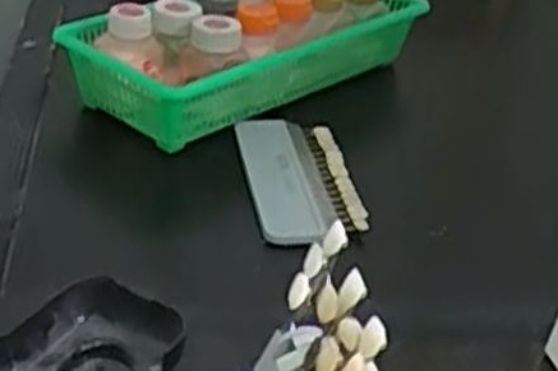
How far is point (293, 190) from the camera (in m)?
0.61
